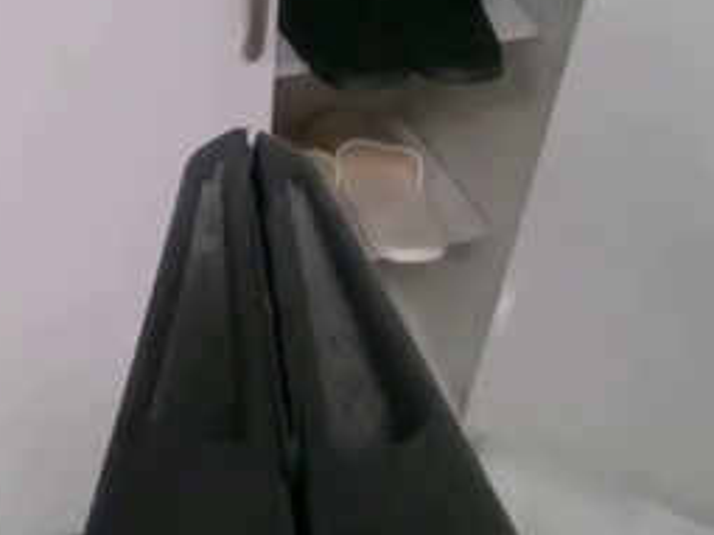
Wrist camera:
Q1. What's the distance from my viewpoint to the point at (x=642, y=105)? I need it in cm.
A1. Approx. 76.9 centimetres

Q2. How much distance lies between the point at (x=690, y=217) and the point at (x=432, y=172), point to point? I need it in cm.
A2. Approx. 26.3 centimetres

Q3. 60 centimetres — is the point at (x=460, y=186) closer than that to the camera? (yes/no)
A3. No

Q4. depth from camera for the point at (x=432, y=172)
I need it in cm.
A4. Approx. 98.6 centimetres

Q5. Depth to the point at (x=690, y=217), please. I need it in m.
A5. Approx. 0.817 metres

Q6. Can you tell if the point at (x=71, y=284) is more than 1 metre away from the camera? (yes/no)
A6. No

